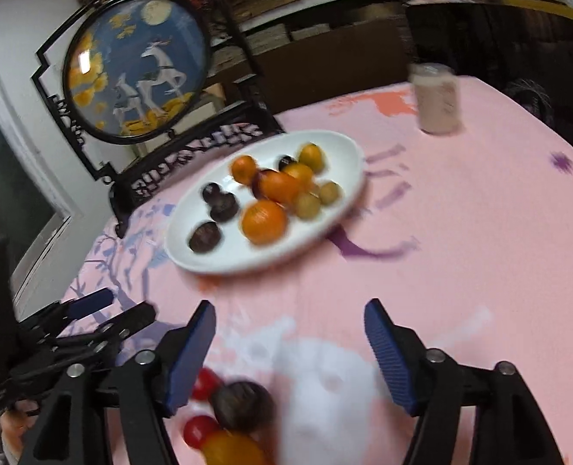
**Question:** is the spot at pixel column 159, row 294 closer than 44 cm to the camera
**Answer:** Yes.

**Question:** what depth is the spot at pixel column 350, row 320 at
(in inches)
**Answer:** Roughly 7.1 in from the viewpoint.

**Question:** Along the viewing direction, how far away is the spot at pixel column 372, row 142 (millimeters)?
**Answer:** It's roughly 343 mm from the lens.

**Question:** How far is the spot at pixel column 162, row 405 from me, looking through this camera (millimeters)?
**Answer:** Its depth is about 60 mm.

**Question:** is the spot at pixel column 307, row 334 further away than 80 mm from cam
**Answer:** Yes.

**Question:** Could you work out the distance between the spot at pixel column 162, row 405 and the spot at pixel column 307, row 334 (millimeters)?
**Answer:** Somewhere around 139 mm.

